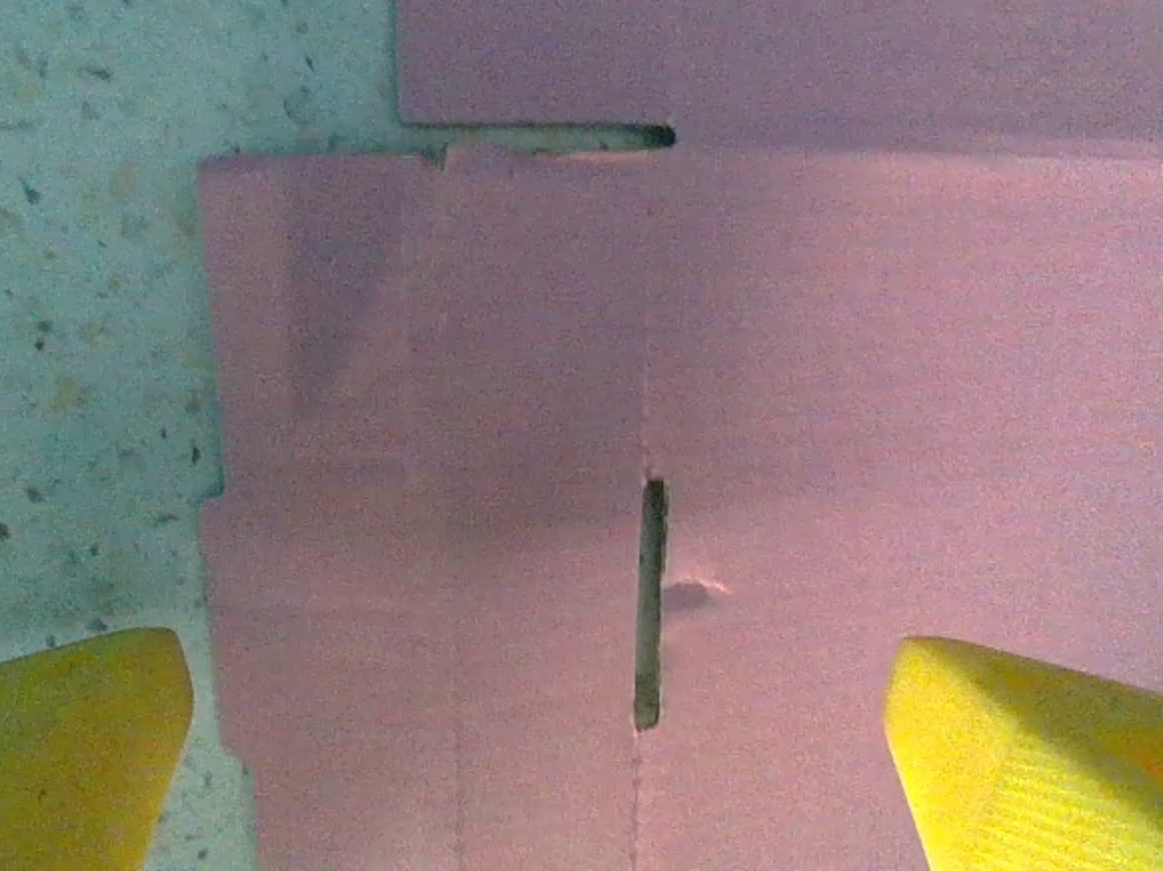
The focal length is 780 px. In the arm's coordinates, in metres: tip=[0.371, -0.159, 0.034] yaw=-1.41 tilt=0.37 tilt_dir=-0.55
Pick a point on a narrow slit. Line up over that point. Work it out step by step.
Narrow slit: at (650, 602)
Spot straight below the gripper: (497, 596)
Offset right in the image ≈ 0.025 m
Offset up in the image ≈ -0.004 m
Image right, in the arm's axes = (cos(yaw), sin(yaw)) = (cos(-1.41), sin(-1.41)) = (0.160, -0.987)
Image up, in the arm's axes = (-sin(yaw), cos(yaw)) = (0.987, 0.160)
Move = offset right · image right + offset up · image up = 0.025 · (0.160, -0.987) + (-0.004) · (0.987, 0.160) = (0.000, -0.025) m
New position = tip + move = (0.371, -0.159) + (0.000, -0.025) = (0.371, -0.184) m
Distance to move = √(0.000² + (-0.025)²) = 0.025 m
Already lined up (within 0.02 m)? 0.025 ≥ 0.02, so no
